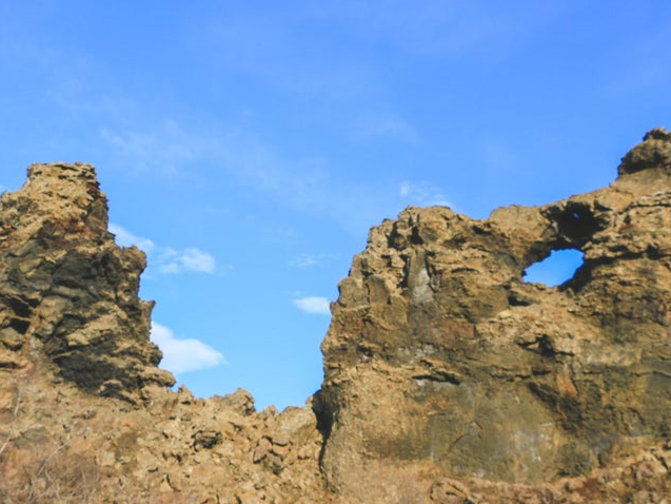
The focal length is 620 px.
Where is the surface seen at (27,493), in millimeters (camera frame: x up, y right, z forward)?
(-8234, -10469, 20954)

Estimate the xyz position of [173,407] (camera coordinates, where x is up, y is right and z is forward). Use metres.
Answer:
(-7.48, -7.80, 29.80)

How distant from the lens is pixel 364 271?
99.8ft

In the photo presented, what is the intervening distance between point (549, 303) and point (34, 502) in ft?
70.5

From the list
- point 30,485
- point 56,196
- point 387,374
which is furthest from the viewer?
point 56,196

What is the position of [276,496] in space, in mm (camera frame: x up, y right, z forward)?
(-9694, -2343, 24634)

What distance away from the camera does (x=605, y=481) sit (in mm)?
22093

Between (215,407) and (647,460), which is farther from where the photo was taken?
(215,407)

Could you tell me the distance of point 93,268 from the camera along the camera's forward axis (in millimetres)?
31130

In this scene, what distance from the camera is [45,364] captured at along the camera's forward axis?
28.9 m

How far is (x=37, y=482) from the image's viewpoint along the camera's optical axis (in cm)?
2238

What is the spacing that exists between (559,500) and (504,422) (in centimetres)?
361

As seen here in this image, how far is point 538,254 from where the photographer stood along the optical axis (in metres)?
30.5

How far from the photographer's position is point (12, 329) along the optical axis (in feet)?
95.2

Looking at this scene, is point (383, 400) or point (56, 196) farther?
point (56, 196)

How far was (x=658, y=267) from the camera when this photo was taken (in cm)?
2555

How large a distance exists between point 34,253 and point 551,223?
25.0 meters

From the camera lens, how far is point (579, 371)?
81.1ft

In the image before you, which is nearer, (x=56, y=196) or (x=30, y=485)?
(x=30, y=485)

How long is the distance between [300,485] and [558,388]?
10971 mm

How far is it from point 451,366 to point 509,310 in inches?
145

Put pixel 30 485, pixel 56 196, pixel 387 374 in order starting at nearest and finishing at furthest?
pixel 30 485 → pixel 387 374 → pixel 56 196

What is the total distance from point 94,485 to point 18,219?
14340mm
